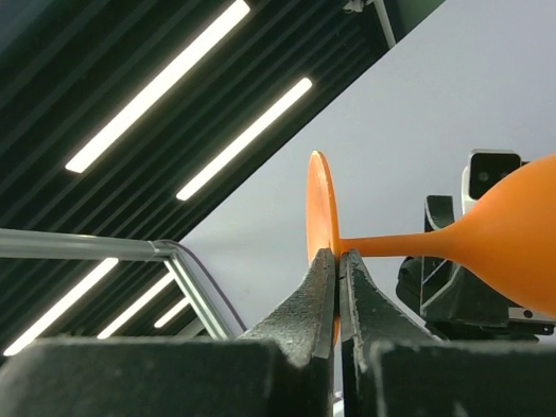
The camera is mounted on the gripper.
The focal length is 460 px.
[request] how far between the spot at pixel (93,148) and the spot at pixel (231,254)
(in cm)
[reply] around 151.1 cm
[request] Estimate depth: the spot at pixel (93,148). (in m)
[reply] around 2.279 m
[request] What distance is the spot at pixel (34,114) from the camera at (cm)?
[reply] around 197.3 cm
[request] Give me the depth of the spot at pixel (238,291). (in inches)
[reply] around 39.7 in
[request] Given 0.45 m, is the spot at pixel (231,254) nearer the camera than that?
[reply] no
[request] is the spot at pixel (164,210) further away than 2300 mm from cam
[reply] yes
